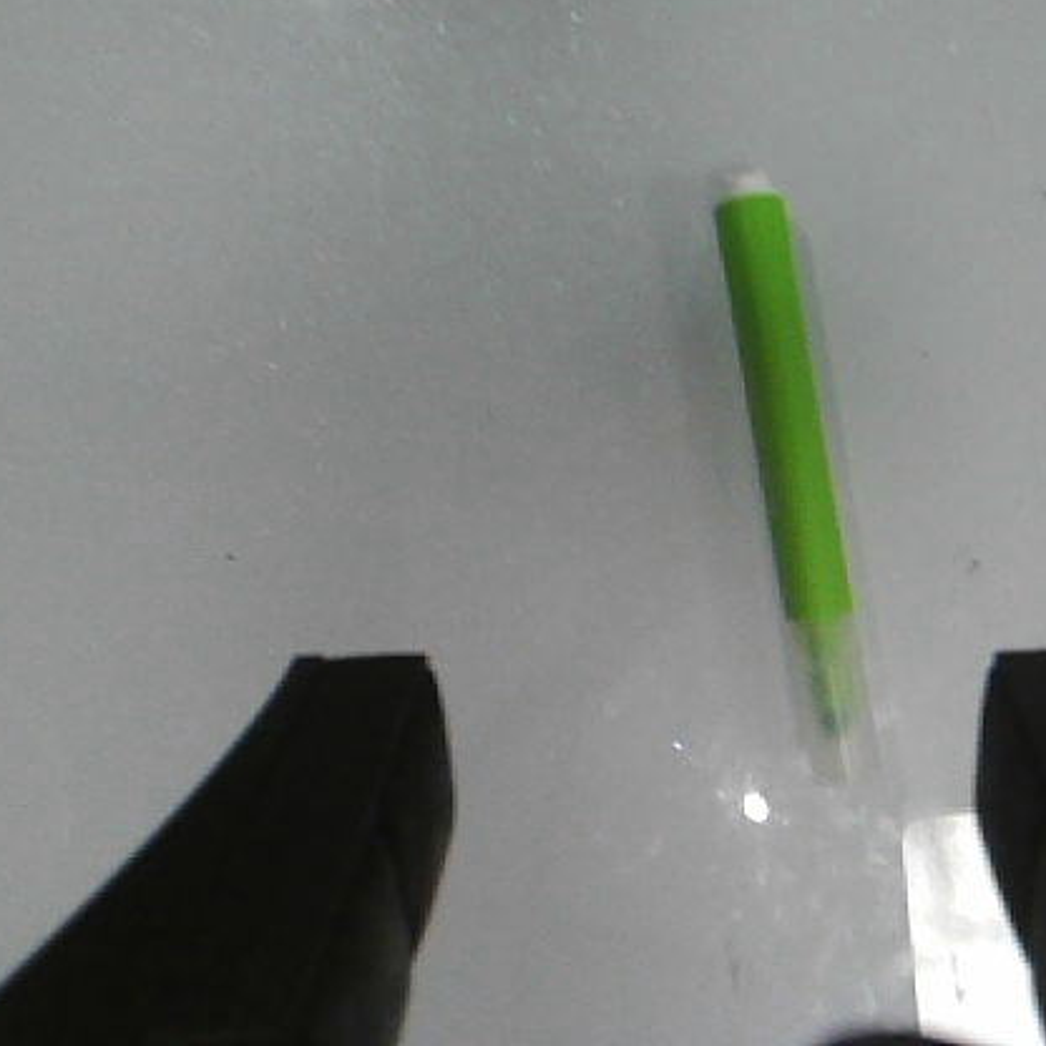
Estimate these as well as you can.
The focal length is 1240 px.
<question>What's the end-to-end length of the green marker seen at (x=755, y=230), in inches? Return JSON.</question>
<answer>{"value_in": 5.2}</answer>
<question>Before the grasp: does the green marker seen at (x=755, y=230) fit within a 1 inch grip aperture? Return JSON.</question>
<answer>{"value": true}</answer>
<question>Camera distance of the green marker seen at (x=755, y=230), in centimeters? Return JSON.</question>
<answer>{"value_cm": 27.1}</answer>
